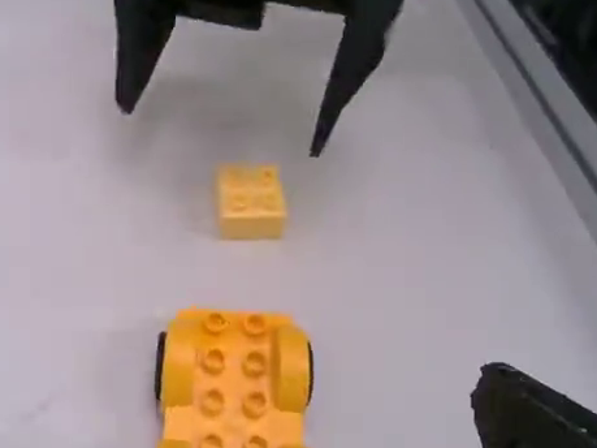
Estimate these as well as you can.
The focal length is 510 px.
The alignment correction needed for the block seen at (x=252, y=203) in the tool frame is 0.01 metres right and 0.04 metres down.
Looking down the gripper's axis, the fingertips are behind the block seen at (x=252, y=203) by 0.16 metres.
